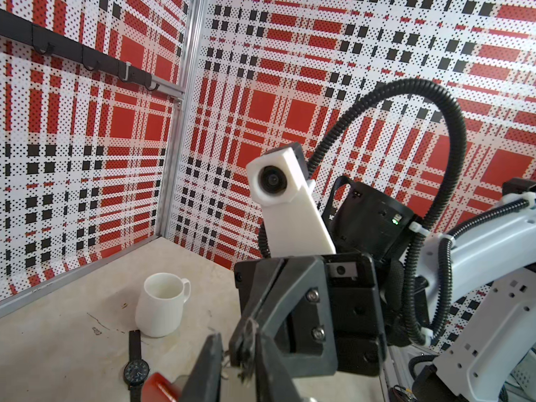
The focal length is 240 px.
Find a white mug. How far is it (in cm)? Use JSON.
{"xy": [156, 307], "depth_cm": 45.4}
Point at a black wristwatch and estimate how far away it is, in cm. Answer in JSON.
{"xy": [137, 369], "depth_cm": 40.4}
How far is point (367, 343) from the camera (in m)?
0.14
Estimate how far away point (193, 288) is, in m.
0.64
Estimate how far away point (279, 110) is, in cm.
67.4
